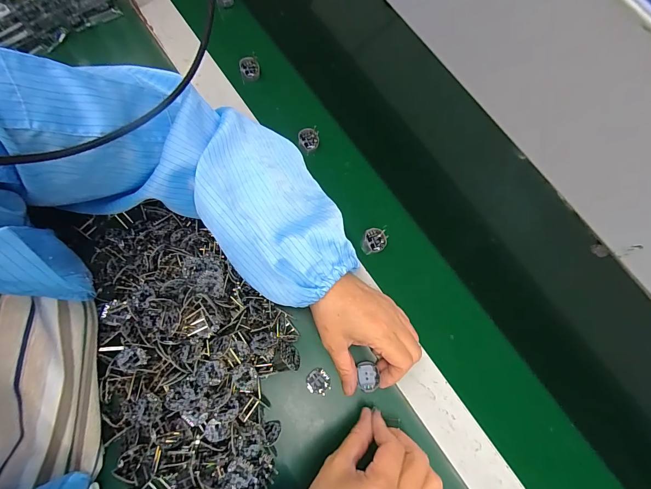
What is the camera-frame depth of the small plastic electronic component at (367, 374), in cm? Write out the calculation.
Opposite edges: (367, 360), (367, 392)
Real size across the line of sight ≈ 3.4 cm
Apparent size = 392 − 360 = 32 px
Focal length ≈ 320 px
Depth = focal length × real size / apparent size = 320 × 3.4 / 32 = 34.0 cm
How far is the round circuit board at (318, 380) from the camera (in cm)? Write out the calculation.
Opposite edges: (318, 367), (318, 394)
Real size across the line of sight ≈ 2.8 cm
Apparent size = 394 − 367 = 27 px
Depth = focal length × real size / apparent size = 320 × 2.8 / 27 = 33.2 cm
